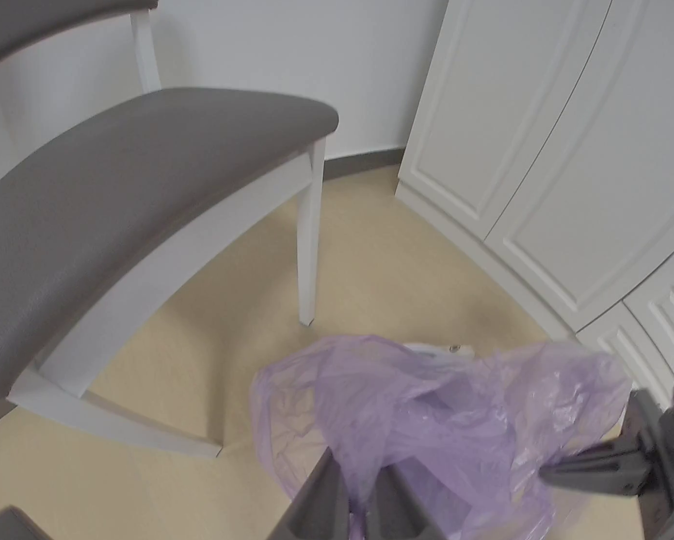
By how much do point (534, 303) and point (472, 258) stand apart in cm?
25.2

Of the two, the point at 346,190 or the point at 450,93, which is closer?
the point at 450,93

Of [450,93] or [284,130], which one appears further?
[450,93]

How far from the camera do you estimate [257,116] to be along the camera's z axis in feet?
0.675

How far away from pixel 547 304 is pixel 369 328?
556mm

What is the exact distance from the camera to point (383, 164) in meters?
1.131

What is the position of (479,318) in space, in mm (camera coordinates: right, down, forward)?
(401, 128, 632)

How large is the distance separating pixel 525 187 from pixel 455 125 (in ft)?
0.881

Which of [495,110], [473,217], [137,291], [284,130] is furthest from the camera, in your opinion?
[473,217]

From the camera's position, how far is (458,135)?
0.659 m

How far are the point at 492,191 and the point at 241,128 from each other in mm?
699

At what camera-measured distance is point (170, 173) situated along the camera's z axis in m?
0.134

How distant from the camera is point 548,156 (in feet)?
1.565

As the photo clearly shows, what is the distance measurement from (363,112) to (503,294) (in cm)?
80.9

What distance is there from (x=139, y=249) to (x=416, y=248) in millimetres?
766

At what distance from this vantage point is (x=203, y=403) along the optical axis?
0.418 metres

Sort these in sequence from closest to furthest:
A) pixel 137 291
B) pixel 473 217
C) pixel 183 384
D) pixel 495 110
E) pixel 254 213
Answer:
pixel 137 291, pixel 254 213, pixel 183 384, pixel 495 110, pixel 473 217

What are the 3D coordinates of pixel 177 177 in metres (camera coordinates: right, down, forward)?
(-0.094, -0.058, 0.134)

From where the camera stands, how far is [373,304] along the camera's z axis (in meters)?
0.623

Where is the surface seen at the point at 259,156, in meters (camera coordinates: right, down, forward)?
(-0.057, -0.085, 0.179)

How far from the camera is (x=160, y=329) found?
20.08 inches

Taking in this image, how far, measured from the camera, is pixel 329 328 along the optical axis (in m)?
0.566

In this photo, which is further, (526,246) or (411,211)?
(411,211)
